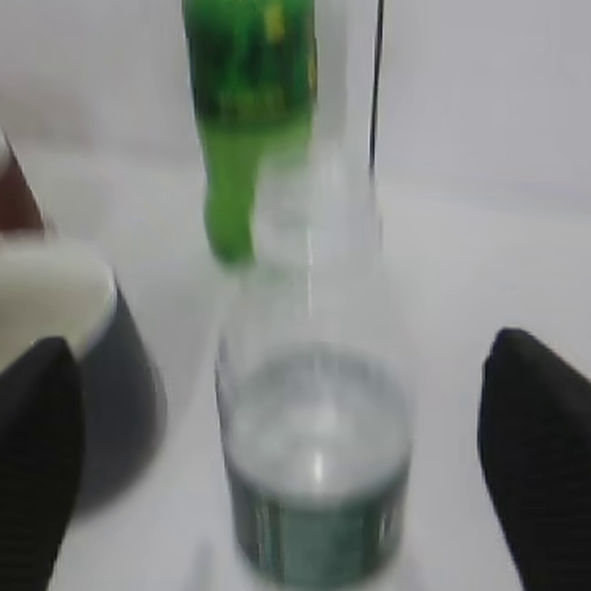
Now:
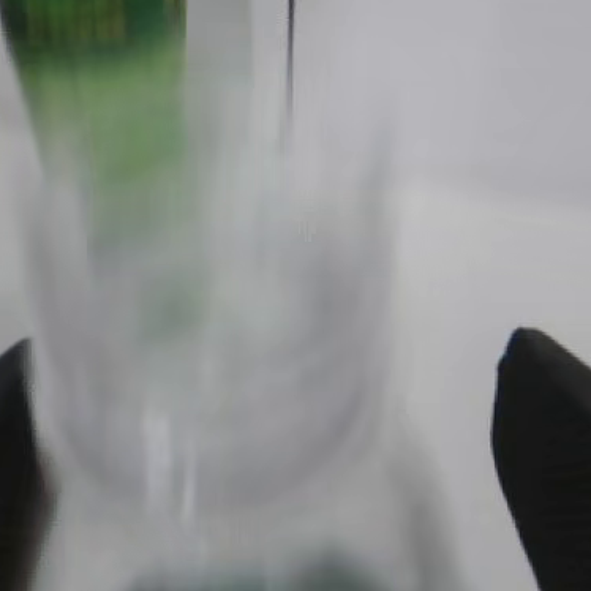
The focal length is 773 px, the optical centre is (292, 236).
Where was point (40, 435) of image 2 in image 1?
on the gripper
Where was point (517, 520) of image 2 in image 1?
on the gripper
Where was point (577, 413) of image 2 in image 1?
on the gripper
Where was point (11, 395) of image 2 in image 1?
on the gripper
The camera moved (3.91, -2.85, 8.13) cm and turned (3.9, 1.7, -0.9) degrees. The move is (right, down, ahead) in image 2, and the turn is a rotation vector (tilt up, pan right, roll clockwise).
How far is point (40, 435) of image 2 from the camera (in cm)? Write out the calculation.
In image 1: it moves with the camera, so can't triangulate
Depth by eye ≈ 11.1 cm
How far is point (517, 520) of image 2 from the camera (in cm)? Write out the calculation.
In image 1: it moves with the camera, so can't triangulate
Depth by eye ≈ 11.4 cm
